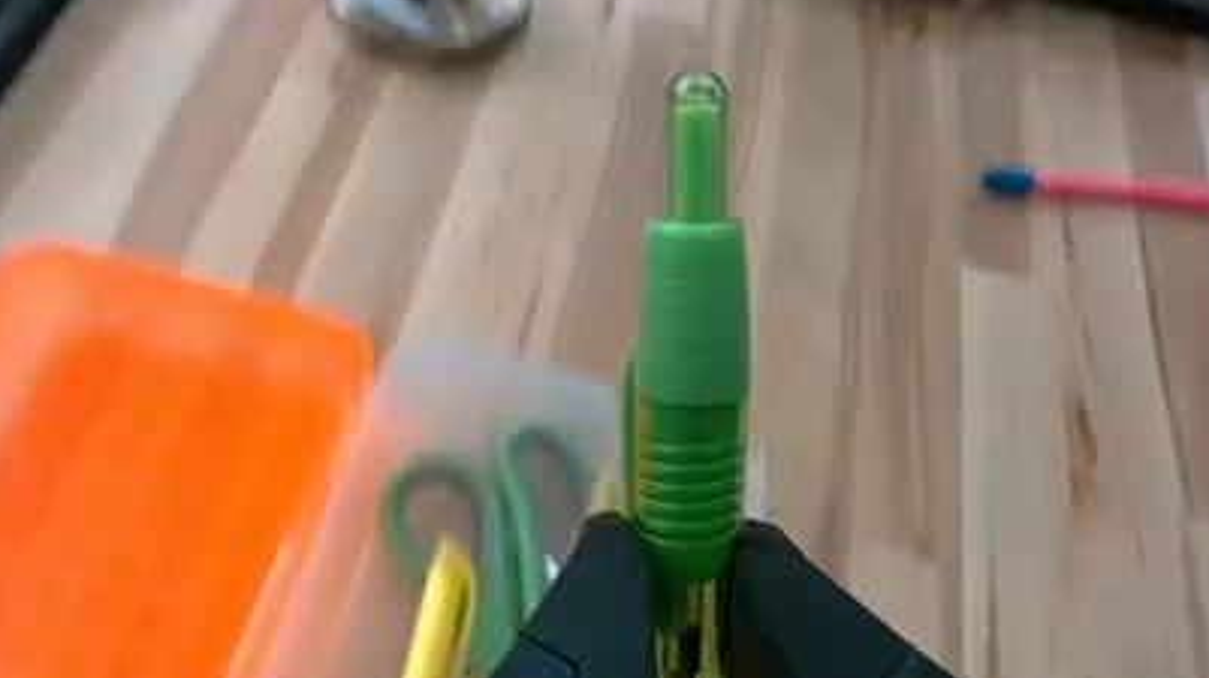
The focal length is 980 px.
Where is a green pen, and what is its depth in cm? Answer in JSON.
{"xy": [685, 387], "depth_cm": 9.4}
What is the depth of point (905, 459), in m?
0.380
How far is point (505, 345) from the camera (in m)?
0.377
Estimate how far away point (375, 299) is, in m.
0.379
